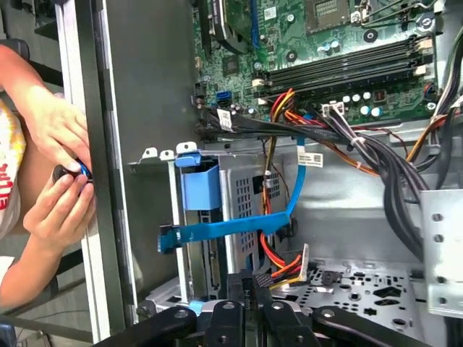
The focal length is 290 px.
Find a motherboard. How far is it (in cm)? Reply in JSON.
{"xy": [360, 53], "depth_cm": 26.5}
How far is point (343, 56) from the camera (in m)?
0.27
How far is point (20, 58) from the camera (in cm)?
58.3
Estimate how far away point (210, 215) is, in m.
0.20
